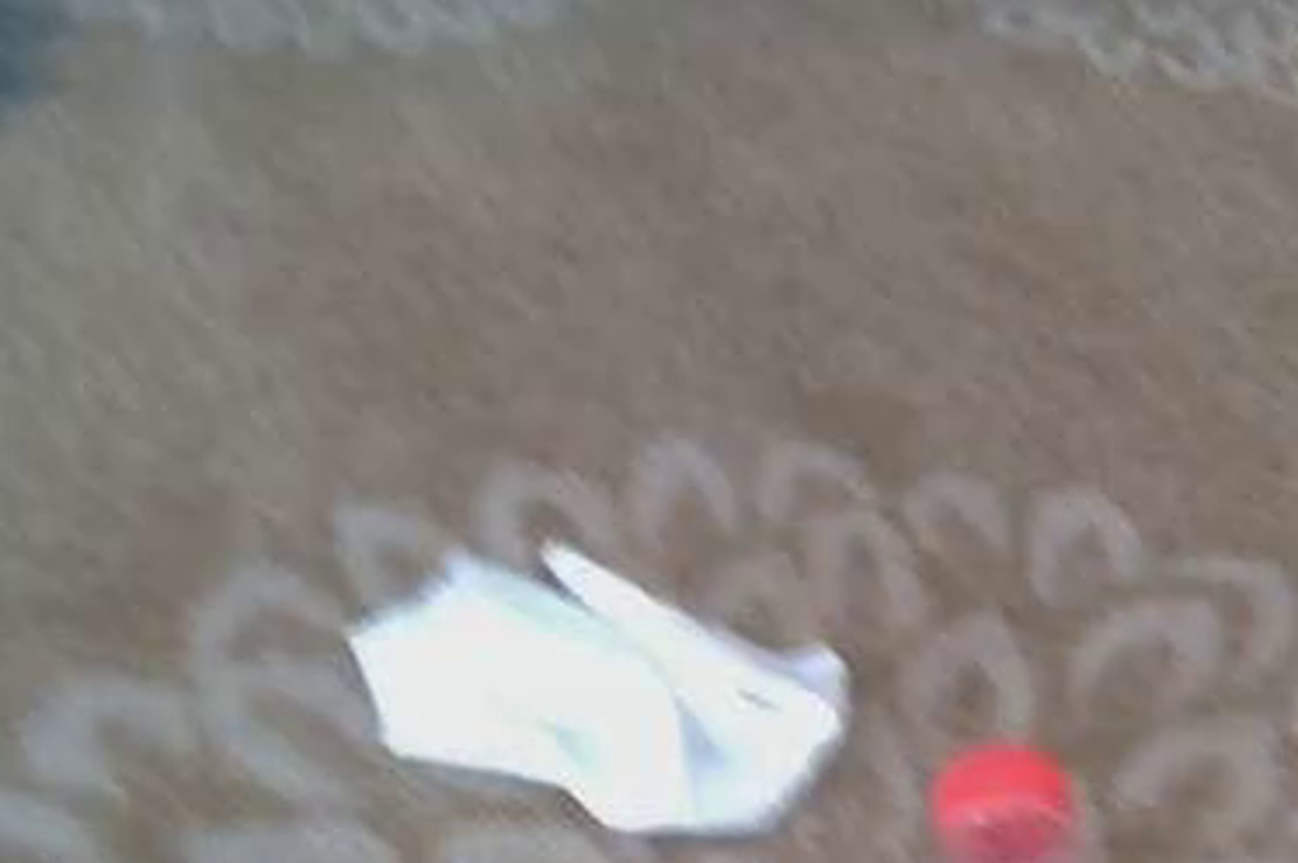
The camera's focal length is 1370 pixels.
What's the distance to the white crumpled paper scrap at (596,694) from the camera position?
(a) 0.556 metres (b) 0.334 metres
(b) 0.334 metres
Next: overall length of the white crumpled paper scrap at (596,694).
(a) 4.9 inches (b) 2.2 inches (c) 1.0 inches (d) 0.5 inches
(a) 4.9 inches
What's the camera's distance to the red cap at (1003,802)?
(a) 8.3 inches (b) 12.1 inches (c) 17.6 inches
(b) 12.1 inches
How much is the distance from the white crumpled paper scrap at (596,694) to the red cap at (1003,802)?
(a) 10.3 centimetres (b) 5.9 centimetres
(a) 10.3 centimetres
